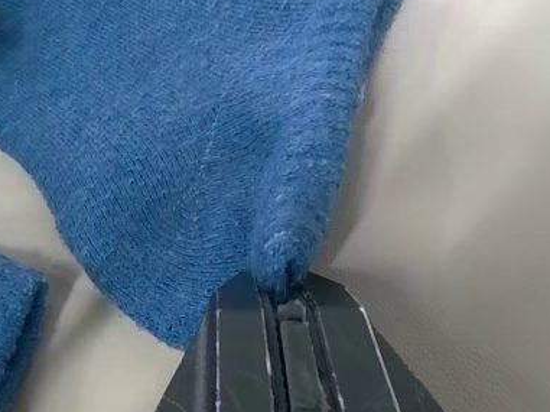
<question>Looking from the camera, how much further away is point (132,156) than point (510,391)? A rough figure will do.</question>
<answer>3 cm</answer>
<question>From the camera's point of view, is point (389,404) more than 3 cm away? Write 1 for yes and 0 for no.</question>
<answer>1</answer>
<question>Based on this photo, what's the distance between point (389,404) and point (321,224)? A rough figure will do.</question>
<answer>3 cm</answer>
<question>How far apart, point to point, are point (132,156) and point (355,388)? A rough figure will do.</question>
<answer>7 cm</answer>
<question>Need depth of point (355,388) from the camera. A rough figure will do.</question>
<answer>6 cm</answer>
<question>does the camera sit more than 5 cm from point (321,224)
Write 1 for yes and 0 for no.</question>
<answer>1</answer>
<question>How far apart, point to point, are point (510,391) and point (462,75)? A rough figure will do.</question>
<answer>5 cm</answer>
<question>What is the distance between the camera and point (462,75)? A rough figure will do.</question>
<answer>10 cm</answer>
